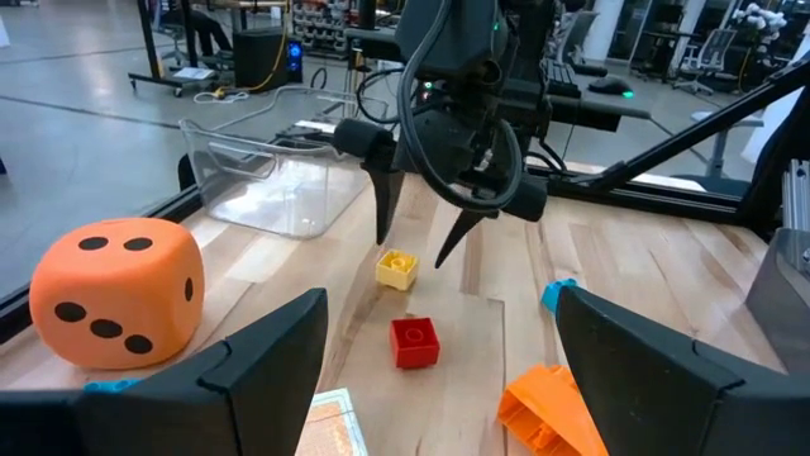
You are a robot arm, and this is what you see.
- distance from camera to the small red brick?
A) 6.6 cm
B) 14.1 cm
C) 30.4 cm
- C
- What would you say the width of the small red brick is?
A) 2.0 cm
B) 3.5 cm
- B
